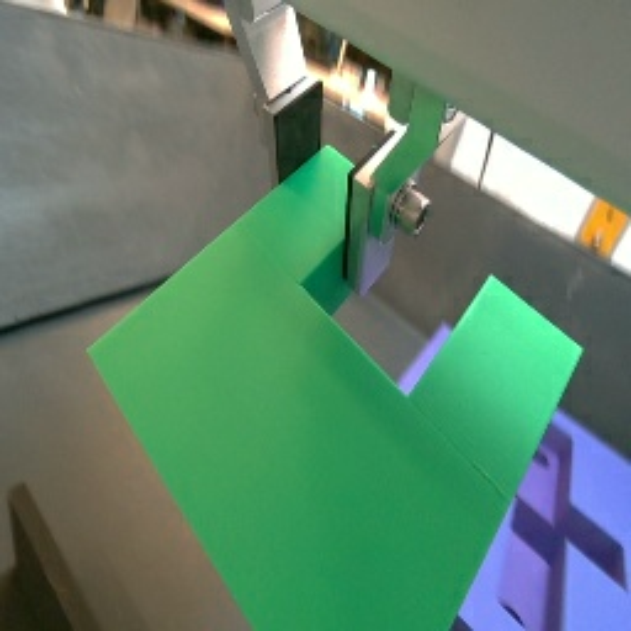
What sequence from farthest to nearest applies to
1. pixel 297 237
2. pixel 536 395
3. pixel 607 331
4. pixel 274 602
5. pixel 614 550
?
pixel 607 331
pixel 614 550
pixel 297 237
pixel 536 395
pixel 274 602

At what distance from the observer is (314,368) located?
0.345ft

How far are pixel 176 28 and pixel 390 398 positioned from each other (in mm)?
3147

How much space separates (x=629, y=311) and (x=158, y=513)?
17.77 inches

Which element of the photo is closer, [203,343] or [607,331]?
[203,343]

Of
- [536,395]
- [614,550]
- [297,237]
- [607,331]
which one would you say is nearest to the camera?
[536,395]

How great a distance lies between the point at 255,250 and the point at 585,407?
17.09 inches

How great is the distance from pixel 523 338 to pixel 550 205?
18.08 inches

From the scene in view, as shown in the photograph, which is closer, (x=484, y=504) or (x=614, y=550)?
(x=484, y=504)

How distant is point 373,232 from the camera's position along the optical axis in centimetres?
12.1

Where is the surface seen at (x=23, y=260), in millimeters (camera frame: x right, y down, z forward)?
(-224, -32, 300)

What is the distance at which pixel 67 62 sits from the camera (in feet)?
1.17

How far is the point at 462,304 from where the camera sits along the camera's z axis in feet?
1.52

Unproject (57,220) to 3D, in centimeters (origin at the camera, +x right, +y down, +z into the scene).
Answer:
(-21.3, -6.0, 32.3)

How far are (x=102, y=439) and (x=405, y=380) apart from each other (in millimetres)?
225

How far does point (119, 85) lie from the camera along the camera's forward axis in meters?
0.39

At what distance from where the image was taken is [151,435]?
97 millimetres

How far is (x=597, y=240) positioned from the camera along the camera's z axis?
0.43 metres

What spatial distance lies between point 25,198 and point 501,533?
395 millimetres

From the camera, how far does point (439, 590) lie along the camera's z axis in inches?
3.21

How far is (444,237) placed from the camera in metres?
0.47

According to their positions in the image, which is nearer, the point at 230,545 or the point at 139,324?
the point at 230,545

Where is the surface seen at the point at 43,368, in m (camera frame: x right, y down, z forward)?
(-0.194, 0.029, 0.278)
